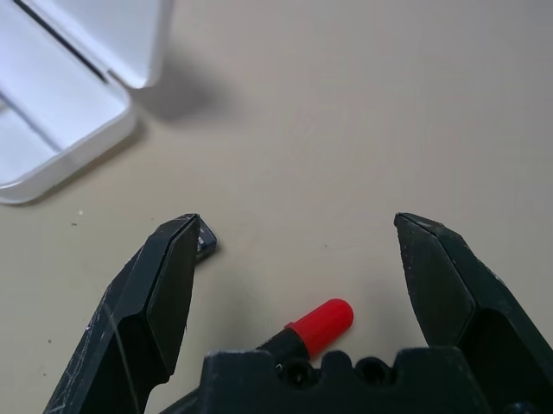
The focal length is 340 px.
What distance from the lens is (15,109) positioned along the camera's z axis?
0.20 m

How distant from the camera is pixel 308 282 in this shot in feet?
0.61

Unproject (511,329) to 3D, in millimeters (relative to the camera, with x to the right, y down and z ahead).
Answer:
(51, 26, 72)

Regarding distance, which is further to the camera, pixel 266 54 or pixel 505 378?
pixel 266 54

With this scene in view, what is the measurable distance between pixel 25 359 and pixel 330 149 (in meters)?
0.20

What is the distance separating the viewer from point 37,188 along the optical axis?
7.00 inches

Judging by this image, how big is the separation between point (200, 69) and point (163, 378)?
0.21 meters

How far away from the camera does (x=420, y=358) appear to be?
0.06 metres

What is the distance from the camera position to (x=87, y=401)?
61mm

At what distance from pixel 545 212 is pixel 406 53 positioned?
0.17m

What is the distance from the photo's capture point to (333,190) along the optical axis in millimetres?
218

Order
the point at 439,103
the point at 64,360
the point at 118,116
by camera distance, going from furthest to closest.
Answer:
the point at 439,103 > the point at 118,116 > the point at 64,360

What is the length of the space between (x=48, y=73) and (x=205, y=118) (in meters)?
0.10

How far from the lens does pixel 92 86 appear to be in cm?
20.3

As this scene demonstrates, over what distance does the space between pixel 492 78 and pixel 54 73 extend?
1.165 ft

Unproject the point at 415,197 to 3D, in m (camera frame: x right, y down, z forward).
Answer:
(0.096, -0.006, 0.228)

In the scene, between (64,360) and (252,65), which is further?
(252,65)

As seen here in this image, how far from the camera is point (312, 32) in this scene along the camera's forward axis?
29.1cm

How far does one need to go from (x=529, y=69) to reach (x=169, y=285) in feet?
1.32

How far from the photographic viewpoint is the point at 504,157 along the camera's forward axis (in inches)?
10.36

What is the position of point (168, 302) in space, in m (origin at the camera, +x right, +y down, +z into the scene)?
(-0.027, 0.025, 0.090)

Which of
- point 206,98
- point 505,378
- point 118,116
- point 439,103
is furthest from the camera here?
point 439,103

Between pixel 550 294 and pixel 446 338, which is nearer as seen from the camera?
pixel 446 338
